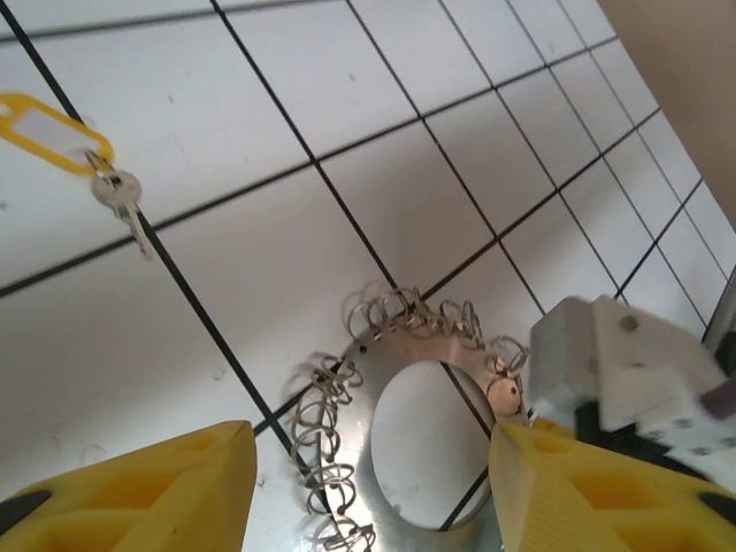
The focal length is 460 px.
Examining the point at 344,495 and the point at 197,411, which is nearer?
the point at 197,411

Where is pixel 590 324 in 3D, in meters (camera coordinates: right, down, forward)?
(0.077, 0.016, 0.155)

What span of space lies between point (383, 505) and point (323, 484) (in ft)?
0.111

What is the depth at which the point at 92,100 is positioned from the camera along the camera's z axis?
0.205m

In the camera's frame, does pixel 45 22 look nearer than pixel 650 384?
No

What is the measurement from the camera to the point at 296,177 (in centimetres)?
24.9

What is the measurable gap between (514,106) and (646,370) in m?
0.299

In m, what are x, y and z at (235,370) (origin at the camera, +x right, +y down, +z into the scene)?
(-0.058, 0.041, 0.202)

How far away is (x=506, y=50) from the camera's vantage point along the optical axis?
0.403 m

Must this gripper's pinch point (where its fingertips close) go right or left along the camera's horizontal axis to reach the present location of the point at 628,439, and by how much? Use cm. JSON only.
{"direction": "right", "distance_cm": 7.9}

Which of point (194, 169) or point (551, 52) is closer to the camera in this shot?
point (194, 169)

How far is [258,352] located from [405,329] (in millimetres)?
84

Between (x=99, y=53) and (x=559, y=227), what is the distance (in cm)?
32.5

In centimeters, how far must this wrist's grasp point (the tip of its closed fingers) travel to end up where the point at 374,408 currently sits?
14.2

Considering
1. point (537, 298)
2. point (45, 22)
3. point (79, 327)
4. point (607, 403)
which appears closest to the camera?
point (607, 403)

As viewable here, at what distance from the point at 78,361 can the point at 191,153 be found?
0.108 m

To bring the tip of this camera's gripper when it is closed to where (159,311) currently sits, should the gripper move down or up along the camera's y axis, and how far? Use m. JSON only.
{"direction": "up", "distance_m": 0.020}

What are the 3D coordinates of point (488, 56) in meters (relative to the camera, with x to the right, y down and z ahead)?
(0.104, -0.188, 0.384)

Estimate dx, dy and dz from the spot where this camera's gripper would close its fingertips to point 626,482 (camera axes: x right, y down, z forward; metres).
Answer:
(0.039, -0.002, -0.023)

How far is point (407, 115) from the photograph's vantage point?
31.0 centimetres

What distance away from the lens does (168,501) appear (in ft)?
0.204

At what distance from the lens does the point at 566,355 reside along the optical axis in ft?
0.482

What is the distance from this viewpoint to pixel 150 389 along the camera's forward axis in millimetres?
183

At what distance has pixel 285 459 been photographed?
20.2 cm

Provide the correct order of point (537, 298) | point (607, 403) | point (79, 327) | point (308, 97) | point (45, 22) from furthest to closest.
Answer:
point (537, 298)
point (308, 97)
point (45, 22)
point (79, 327)
point (607, 403)

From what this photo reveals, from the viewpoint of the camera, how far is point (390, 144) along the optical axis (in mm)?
293
